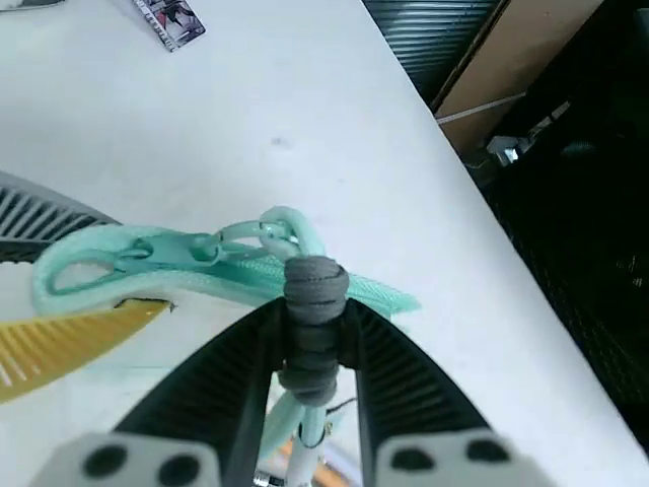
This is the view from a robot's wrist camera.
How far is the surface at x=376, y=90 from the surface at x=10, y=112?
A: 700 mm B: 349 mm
B
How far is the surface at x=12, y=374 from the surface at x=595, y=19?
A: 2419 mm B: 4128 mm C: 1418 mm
C
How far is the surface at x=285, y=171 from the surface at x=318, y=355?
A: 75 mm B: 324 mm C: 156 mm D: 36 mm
B
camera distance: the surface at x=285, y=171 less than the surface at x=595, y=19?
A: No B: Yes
B
